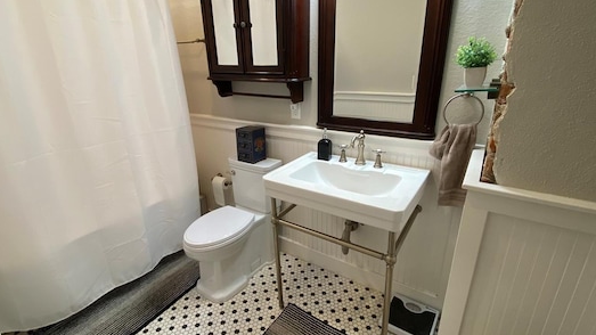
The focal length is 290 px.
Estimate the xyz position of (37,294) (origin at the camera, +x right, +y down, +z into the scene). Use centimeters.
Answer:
(-123, 60, 134)

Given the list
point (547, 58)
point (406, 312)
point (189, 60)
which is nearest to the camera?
point (547, 58)

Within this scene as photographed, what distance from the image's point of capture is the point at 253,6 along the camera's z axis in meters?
1.48

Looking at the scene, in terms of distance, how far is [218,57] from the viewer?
1.69 m

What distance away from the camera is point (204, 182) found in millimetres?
2322

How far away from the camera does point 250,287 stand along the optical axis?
1760 millimetres

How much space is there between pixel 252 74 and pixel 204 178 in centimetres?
106

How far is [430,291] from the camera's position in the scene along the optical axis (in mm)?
1575

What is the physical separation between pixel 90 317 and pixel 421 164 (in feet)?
6.15

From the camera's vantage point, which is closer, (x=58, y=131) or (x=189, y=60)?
(x=58, y=131)

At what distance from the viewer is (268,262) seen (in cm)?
195

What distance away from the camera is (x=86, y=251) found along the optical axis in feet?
4.85

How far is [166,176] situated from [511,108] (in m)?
1.71

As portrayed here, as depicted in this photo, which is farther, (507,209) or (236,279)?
(236,279)

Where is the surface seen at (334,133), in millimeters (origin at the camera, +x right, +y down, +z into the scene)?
(188, -179, 1565)

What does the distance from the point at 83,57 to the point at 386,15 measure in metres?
1.40

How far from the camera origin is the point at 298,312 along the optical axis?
5.17ft

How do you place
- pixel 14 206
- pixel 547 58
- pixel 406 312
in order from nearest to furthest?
pixel 547 58 → pixel 14 206 → pixel 406 312

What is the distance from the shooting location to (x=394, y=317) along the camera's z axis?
5.00 feet

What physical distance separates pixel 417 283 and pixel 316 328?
0.59 meters

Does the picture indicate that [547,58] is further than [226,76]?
No

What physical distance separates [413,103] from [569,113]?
2.22ft

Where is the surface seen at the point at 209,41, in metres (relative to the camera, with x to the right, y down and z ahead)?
(-0.52, -0.73, 1.67)
